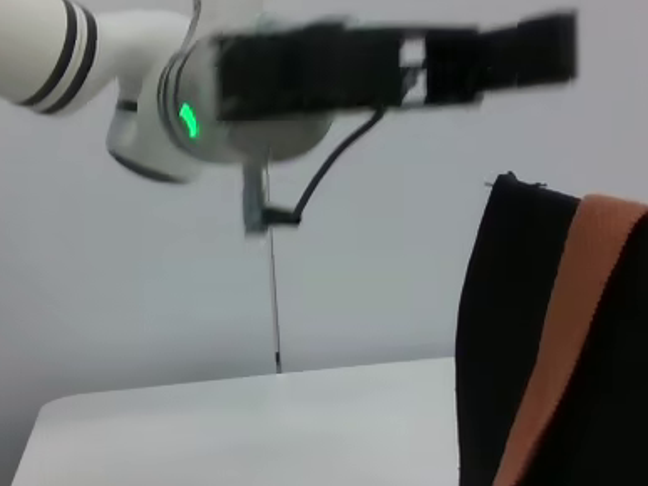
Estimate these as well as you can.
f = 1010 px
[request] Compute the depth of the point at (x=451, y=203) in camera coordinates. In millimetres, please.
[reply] 831 millimetres
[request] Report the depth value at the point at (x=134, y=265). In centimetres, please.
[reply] 80.3 centimetres
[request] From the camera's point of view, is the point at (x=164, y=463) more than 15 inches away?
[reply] yes
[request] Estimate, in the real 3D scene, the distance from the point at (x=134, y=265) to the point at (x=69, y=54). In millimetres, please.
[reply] 338 millimetres
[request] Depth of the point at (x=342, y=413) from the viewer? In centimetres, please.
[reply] 75.1 centimetres
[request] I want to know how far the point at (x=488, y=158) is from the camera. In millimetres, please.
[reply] 827 millimetres
